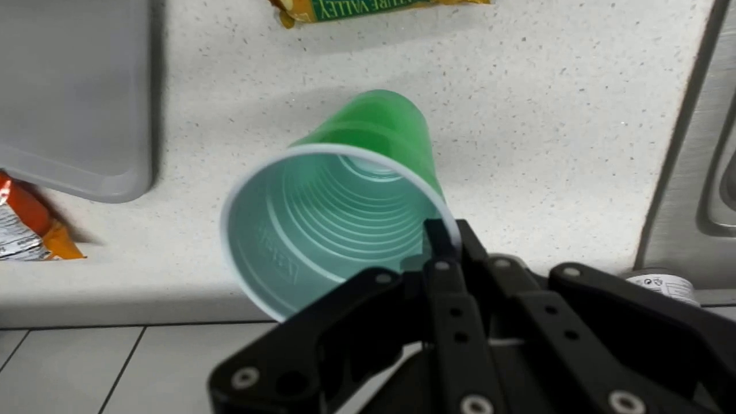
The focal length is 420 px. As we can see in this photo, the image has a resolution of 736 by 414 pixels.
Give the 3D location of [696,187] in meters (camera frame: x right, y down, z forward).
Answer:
(0.251, -0.011, 0.325)

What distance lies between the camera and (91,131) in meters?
0.34

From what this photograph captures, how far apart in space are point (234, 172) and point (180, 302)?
0.26 m

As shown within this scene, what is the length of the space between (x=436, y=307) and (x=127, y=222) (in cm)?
42.2

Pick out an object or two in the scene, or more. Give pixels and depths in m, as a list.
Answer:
- green cup [345,202]: 0.234 m

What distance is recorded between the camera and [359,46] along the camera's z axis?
0.900 feet

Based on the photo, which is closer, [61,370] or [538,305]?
[538,305]

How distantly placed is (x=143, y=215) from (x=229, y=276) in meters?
0.11

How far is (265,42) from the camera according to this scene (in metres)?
0.28

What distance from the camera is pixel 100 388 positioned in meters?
0.53

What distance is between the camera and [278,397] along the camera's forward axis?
0.256 feet

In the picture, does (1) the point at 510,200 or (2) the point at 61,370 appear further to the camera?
(2) the point at 61,370

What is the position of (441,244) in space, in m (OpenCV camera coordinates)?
(0.023, 0.014, 0.141)

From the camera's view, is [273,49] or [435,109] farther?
[435,109]

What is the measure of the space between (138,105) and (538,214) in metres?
0.33

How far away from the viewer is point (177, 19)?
0.897 feet

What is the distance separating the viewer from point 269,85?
0.30 meters

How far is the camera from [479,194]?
35.5cm
